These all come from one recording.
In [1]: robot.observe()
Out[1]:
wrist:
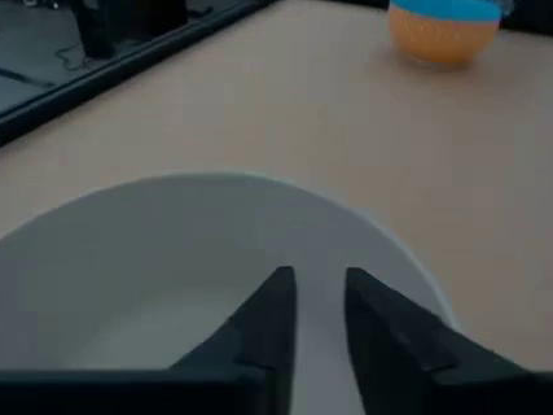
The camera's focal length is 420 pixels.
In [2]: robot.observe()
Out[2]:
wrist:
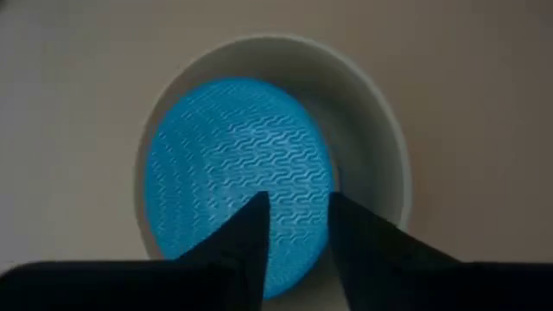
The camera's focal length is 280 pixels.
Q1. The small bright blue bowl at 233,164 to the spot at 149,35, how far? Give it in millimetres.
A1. About 224 mm

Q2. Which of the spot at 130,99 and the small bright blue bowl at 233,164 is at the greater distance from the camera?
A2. The spot at 130,99

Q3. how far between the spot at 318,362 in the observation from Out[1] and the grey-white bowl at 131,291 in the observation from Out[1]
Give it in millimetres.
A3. About 94 mm

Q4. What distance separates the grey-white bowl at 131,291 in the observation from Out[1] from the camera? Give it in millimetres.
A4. About 202 mm

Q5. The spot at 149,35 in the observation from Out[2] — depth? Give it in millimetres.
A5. About 286 mm

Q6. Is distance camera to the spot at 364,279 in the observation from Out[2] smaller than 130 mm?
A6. Yes

